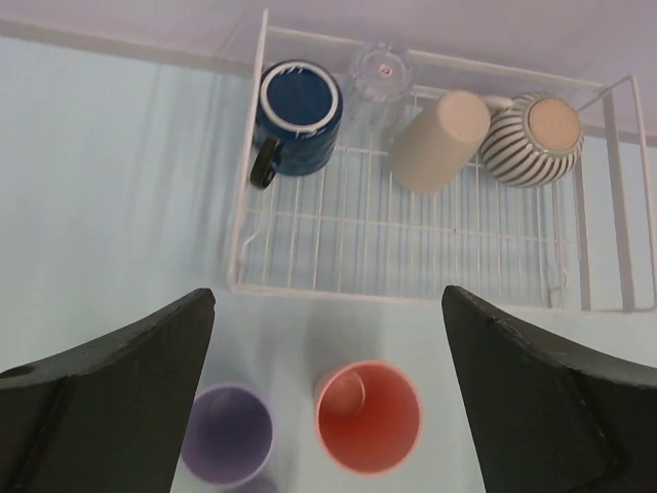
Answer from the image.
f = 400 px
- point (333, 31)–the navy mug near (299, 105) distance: 15 centimetres
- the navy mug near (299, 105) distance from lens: 36 centimetres
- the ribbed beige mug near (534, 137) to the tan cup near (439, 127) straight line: 12 centimetres
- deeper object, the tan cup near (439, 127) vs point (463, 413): point (463, 413)
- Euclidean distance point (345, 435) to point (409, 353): 12 centimetres
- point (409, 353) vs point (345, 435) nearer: point (345, 435)
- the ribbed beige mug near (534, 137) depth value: 41 centimetres
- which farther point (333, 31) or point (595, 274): point (595, 274)
